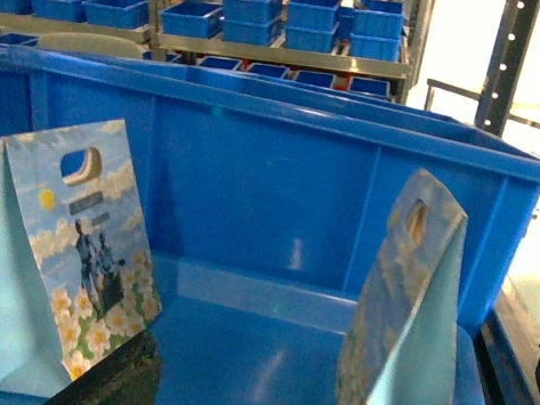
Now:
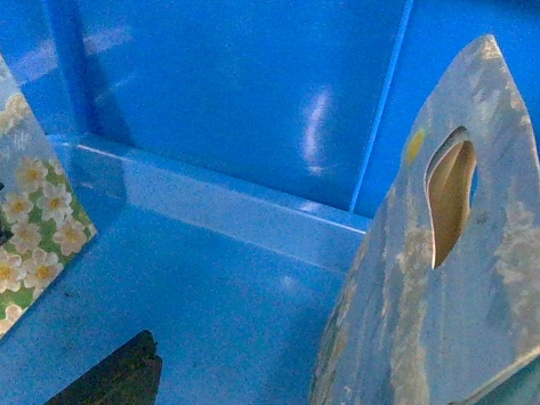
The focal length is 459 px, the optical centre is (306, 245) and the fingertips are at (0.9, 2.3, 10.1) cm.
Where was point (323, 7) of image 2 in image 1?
[319, 168]
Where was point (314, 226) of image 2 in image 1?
[319, 299]
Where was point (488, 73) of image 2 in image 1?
[425, 179]
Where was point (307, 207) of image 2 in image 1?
[312, 288]
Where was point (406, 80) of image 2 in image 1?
[377, 207]
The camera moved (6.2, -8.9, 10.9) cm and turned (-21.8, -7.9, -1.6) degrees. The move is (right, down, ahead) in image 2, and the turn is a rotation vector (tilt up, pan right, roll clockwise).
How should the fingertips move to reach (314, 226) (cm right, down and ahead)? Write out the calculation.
Same point in image 1: (319, 299)
Lens distortion: small
Without the rotation = (319, 299) rotated by (21.8, 7.9, 1.6) degrees = (386, 122)
Parallax in y = 122 − 226 = -104 px
Pixels from centre = 122 − 245 = -123 px
Depth = (focal length × move down − pixels from centre × move ahead) ÷ parallax = (459 × (-8.9) − (-123) × 10.9) ÷ (-104) = (-4085.1 − (-1340.7)) ÷ (-104) = -2744.4 ÷ (-104) = 26.4 cm
Right of the camera = (x − centre x) × depth ÷ focal length = (314 − 306) × 26.4 ÷ 459 = 0.5 cm
Down from the camera = (y − centre y) × depth ÷ focal length = (226 − 245) × 26.4 ÷ 459 = -1.1 cm
Offset = (right, down, depth) − fingertips = (0.5, -1.1, 26.4) − (0.9, 2.3, 10.1) = (-0.4, -3.4, 16.3) cm
Between the fingers? no
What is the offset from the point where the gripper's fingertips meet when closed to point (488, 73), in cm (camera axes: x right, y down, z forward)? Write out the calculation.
Same point in image 1: (425, 179)
Lens distortion: small
Without the rotation = (425, 179) rotated by (21.8, 7.9, 1.6) degrees = (525, -24)
Parallax in y = -24 − 73 = -97 px
Pixels from centre = -24 − 245 = -269 px
Depth = (focal length × move down − pixels from centre × move ahead) ÷ parallax = (459 × (-8.9) − (-269) × 10.9) ÷ (-97) = (-4085.1 − (-2932.1)) ÷ (-97) = -1153 ÷ (-97) = 11.9 cm
Right of the camera = (x − centre x) × depth ÷ focal length = (488 − 306) × 11.9 ÷ 459 = 4.7 cm
Down from the camera = (y − centre y) × depth ÷ focal length = (73 − 245) × 11.9 ÷ 459 = -4.5 cm
Offset = (right, down, depth) − fingertips = (4.7, -4.5, 11.9) − (0.9, 2.3, 10.1) = (3.8, -6.8, 1.8) cm
Between the fingers? no
